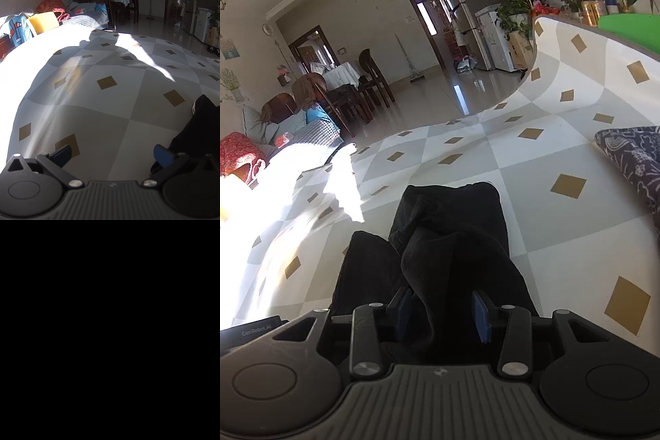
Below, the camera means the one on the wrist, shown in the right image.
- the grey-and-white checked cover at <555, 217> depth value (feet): 0.9
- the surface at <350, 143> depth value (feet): 7.1
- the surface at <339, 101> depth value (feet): 7.3
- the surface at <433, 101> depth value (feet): 8.1
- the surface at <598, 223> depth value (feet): 0.8
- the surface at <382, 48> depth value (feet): 12.6
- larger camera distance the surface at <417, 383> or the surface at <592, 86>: surface at <592, 86>
